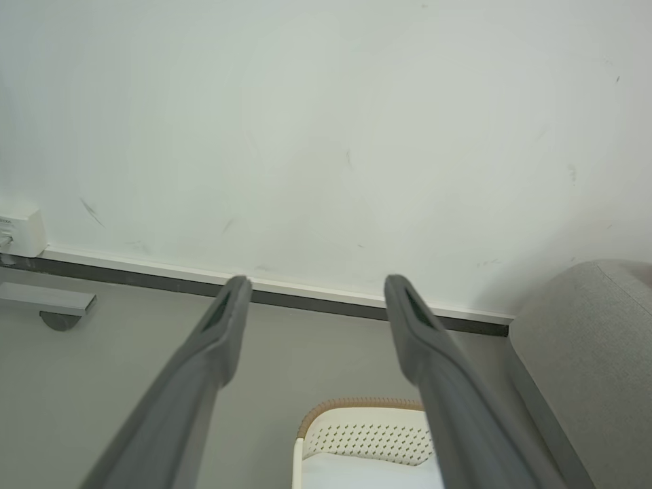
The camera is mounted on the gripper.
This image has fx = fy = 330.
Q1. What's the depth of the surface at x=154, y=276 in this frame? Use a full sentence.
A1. The surface at x=154, y=276 appears at a camera distance of 709 millimeters.

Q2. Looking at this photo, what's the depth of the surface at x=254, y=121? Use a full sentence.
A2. Relative to the camera, the surface at x=254, y=121 sits at a depth of 563 millimeters.

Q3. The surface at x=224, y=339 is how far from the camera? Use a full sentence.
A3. Seen from the camera, the surface at x=224, y=339 lies at a depth of 83 millimeters.

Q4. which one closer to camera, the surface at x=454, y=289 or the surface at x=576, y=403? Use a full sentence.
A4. Weighing the surface at x=454, y=289 against the surface at x=576, y=403 for camera distance, the nearer is the surface at x=576, y=403.

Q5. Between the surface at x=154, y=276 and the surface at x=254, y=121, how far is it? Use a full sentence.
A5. The segment joining the surface at x=254, y=121 and the surface at x=154, y=276 has a length of 407 millimeters.

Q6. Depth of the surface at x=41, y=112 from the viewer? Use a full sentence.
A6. From the viewpoint of this photo, the surface at x=41, y=112 is 527 millimeters away.

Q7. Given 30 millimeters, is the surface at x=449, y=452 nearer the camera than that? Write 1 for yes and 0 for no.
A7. 0

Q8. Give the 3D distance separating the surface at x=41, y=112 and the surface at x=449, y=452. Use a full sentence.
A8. A string stretched from the surface at x=41, y=112 to the surface at x=449, y=452 would measure 734 millimeters.

